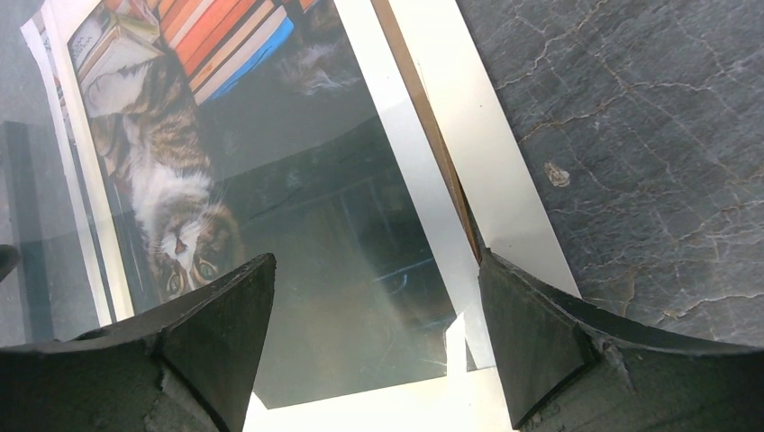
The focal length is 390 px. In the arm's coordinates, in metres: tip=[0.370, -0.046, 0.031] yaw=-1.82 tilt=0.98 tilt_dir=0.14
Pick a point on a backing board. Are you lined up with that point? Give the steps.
Backing board: pixel (432, 135)
Spot straight below the gripper: (402, 255)
Offset right in the picture ≈ 0.014 m
Offset up in the picture ≈ 0.051 m
Picture right, in the arm's axes = (cos(yaw), sin(yaw)) = (cos(-1.82), sin(-1.82)) = (-0.247, -0.969)
Picture up, in the arm's axes = (-sin(yaw), cos(yaw)) = (0.969, -0.247)
Move = offset right * picture right + offset up * picture up = 0.014 * (-0.247, -0.969) + 0.051 * (0.969, -0.247) = (0.046, -0.026) m
New position = tip + move = (0.370, -0.046) + (0.046, -0.026) = (0.416, -0.072) m
Distance to move = sqrt(0.046^2 + (-0.026)^2) = 0.053 m
Lined up (within 0.02 m)? 0.053 >= 0.02, so no
